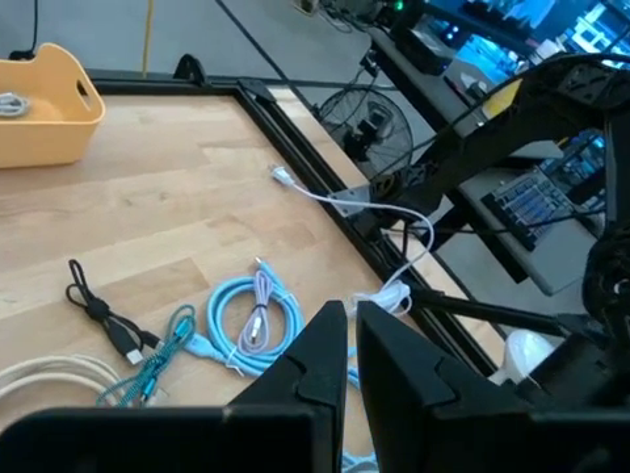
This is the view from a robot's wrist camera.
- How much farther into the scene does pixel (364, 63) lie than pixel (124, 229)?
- 70.4 centimeters.
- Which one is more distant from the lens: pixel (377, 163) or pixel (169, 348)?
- Pixel (377, 163).
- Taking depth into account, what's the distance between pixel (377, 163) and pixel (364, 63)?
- 100.0 centimeters.
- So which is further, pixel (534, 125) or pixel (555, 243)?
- Pixel (555, 243).
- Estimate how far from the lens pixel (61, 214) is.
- 47.1 centimeters.
